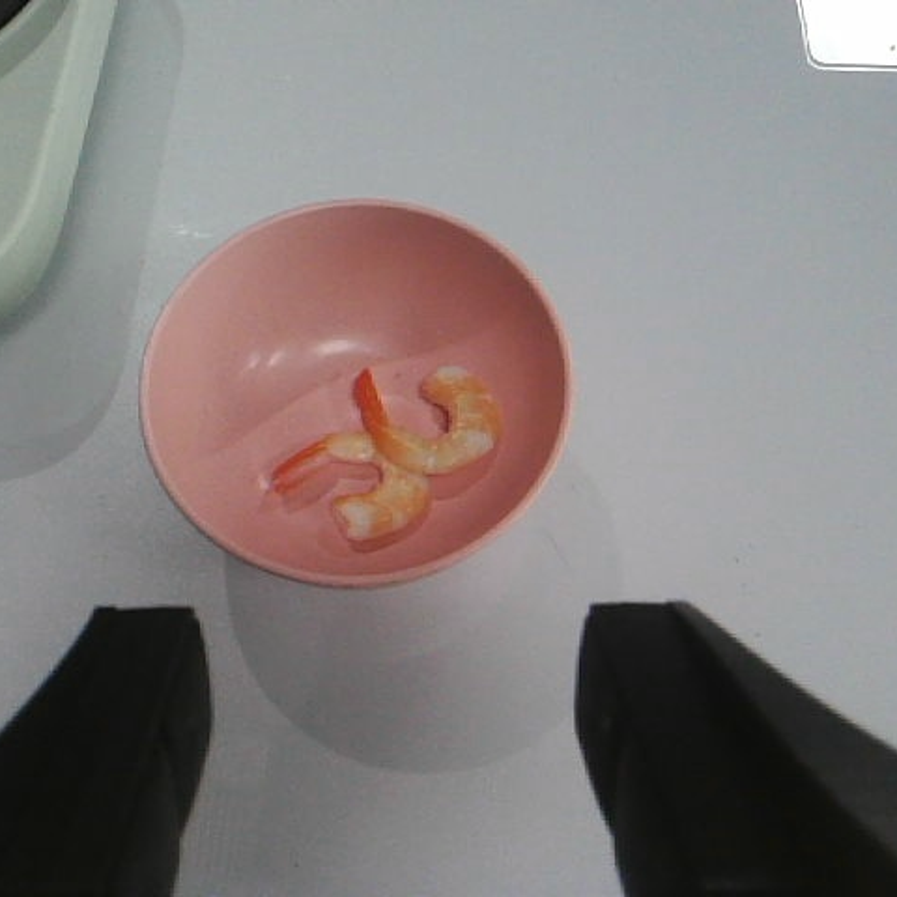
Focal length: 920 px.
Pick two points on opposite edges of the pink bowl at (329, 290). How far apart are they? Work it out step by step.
True size: about 13.1 cm
Edges: (142, 393), (569, 393)
Apparent size = 569 - 142 = 427 px
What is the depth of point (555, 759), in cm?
29.3
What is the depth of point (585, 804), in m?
0.286
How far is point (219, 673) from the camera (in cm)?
30.7
